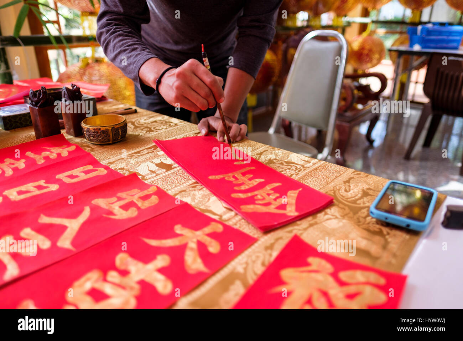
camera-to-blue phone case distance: 57 cm.
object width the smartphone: 7 cm.
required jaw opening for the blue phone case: 6 cm.
